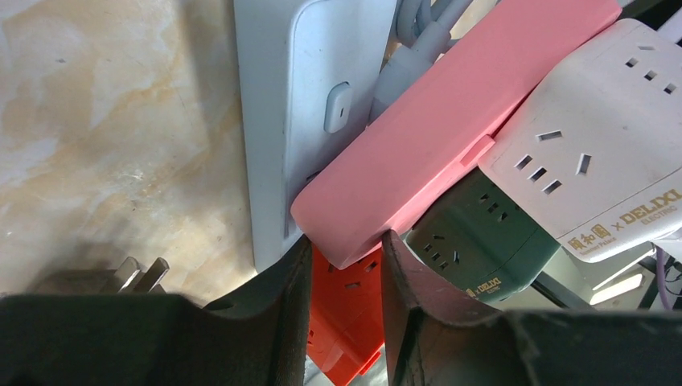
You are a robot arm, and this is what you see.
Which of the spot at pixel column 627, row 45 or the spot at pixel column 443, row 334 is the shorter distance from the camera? The spot at pixel column 443, row 334.
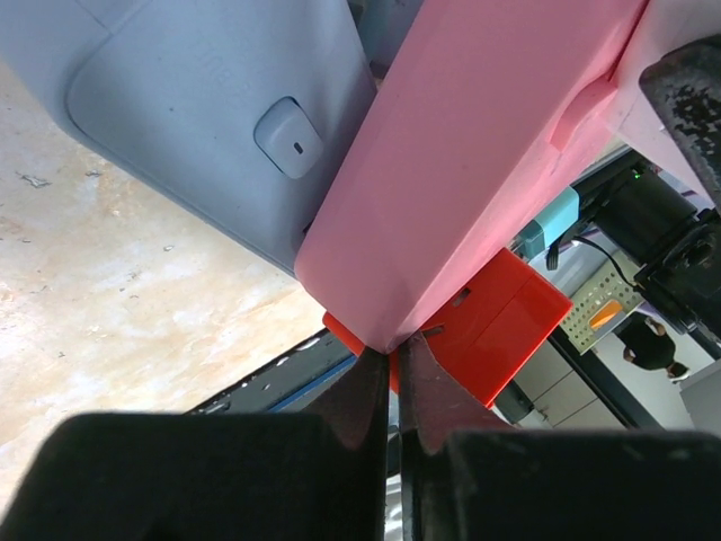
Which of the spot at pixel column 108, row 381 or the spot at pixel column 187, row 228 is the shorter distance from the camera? The spot at pixel column 187, row 228.
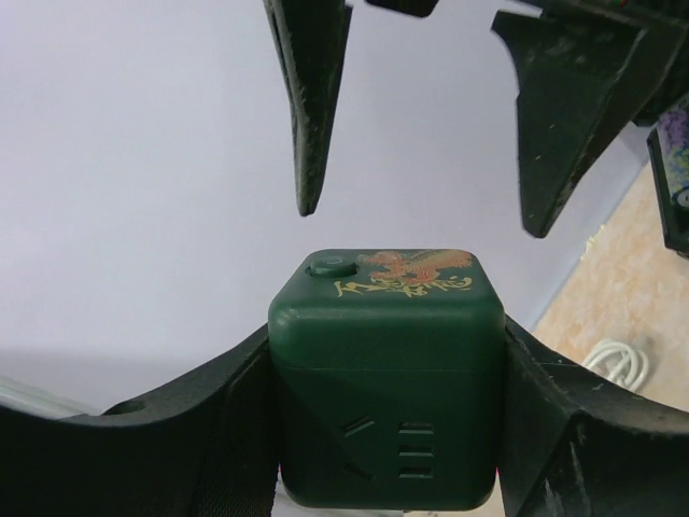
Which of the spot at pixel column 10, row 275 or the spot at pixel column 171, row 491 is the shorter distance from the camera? The spot at pixel column 171, row 491.
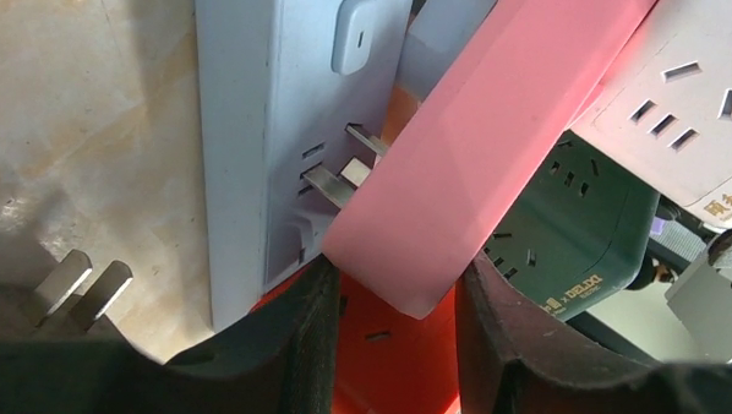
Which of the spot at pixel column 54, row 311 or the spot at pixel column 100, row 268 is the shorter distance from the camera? The spot at pixel column 54, row 311.
